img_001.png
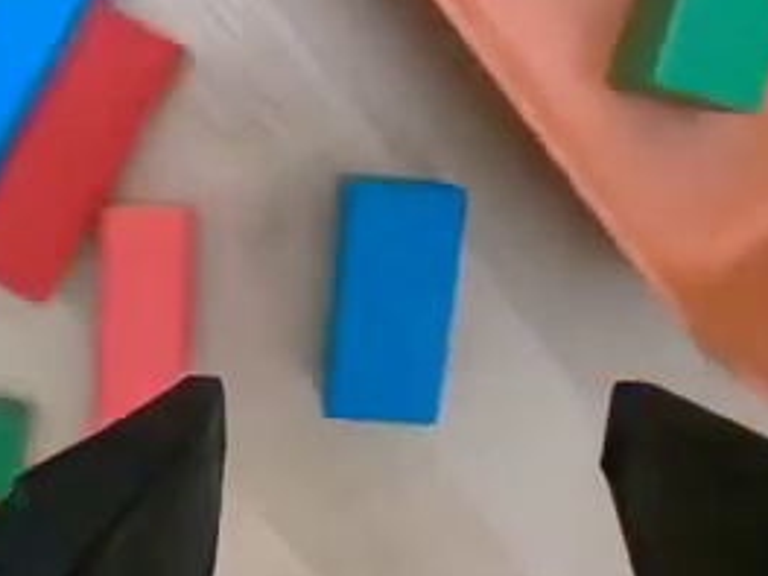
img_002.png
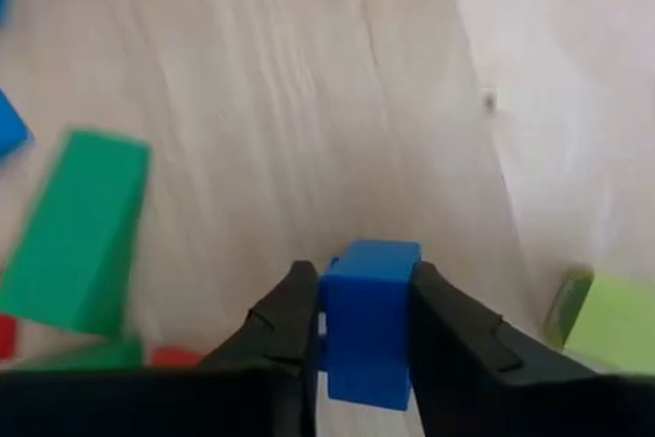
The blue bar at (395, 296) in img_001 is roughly 33 millimetres across.
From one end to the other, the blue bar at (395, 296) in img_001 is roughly 63 millimetres.
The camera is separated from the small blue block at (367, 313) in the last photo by 92 millimetres.
